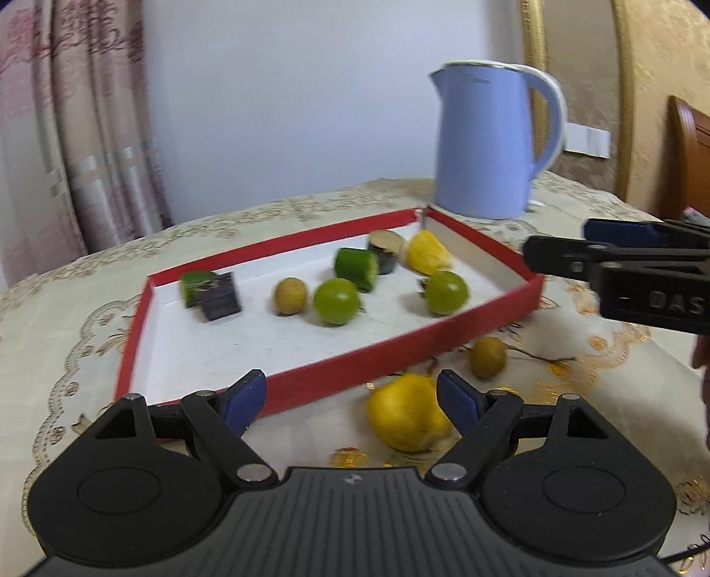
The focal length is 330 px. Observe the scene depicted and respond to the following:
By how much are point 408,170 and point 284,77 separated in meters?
0.521

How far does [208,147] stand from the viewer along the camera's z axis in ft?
3.341

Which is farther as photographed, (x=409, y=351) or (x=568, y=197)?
(x=568, y=197)

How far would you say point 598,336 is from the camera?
0.215 metres

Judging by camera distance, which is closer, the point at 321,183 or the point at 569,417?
the point at 569,417

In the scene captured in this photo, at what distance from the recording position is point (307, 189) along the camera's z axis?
1097 millimetres

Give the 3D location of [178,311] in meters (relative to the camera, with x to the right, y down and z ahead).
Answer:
(-0.165, 0.016, 0.285)

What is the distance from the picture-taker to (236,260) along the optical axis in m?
0.318

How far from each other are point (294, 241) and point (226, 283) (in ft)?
0.330

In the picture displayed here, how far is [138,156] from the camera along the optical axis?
0.845 m

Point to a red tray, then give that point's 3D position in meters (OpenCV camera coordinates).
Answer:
(398, 342), at (0.026, 0.027, 0.187)

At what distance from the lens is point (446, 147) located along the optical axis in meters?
0.432

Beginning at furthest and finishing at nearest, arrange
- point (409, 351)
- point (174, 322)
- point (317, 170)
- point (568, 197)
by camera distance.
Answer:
point (317, 170)
point (568, 197)
point (174, 322)
point (409, 351)

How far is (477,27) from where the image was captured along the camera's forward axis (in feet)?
2.309

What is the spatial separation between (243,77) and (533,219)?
0.987 meters

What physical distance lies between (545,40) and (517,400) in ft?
3.406

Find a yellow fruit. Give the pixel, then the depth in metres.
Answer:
[405,419], 0.156 metres

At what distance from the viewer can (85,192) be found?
2.021 feet

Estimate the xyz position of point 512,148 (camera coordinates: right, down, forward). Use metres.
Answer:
(0.225, -0.205, 0.396)

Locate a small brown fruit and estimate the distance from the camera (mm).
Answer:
[488, 356], 190 mm
